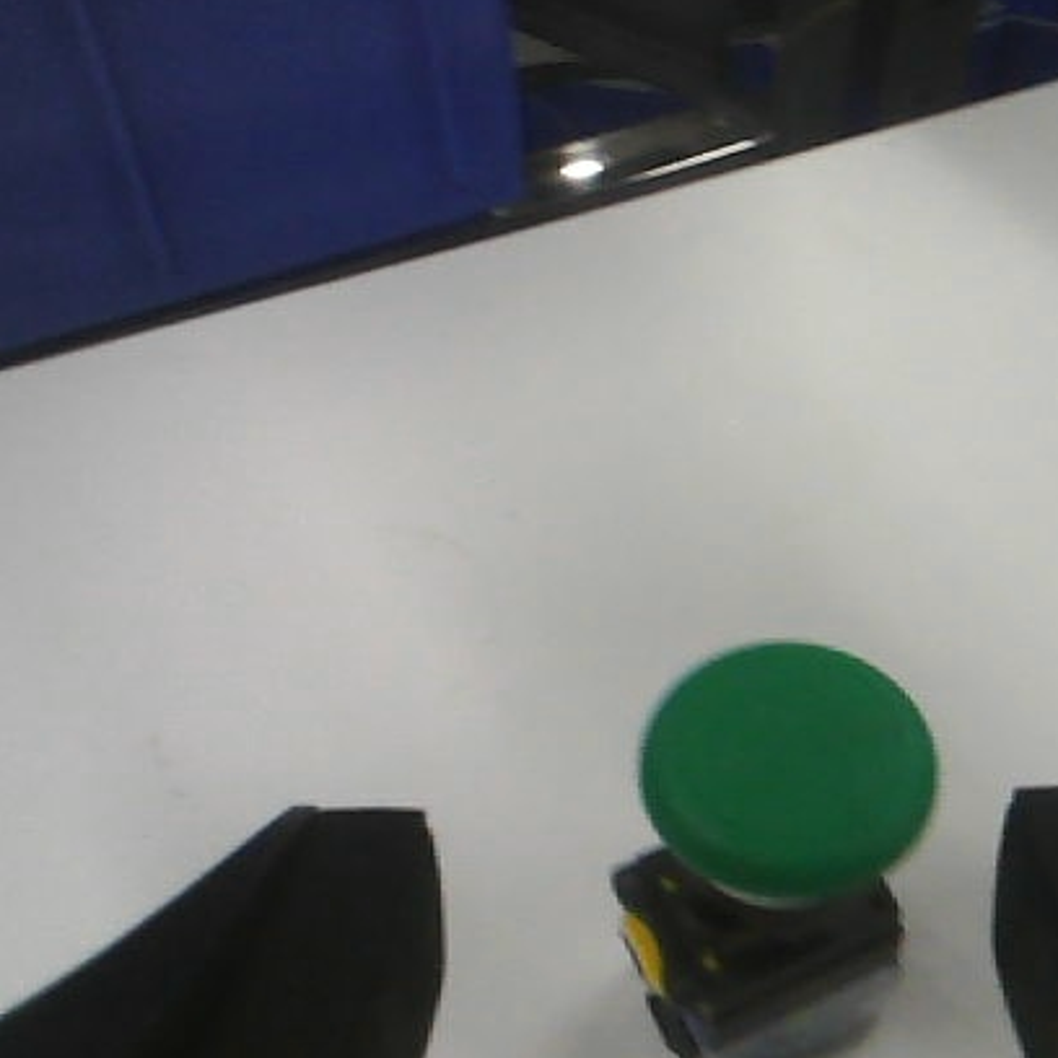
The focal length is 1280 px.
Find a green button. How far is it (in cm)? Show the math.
Location: (787, 761)
Opposite edges: (641, 771), (934, 771)
Apparent size = 934 - 641 = 293 px
Physical size ~ 3.9 cm
Depth = focal length * physical size / apparent size = 1280 * 3.9 / 293 = 17.0 cm
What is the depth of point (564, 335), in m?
0.349
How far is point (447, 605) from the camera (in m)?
0.279
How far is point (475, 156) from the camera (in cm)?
45.4
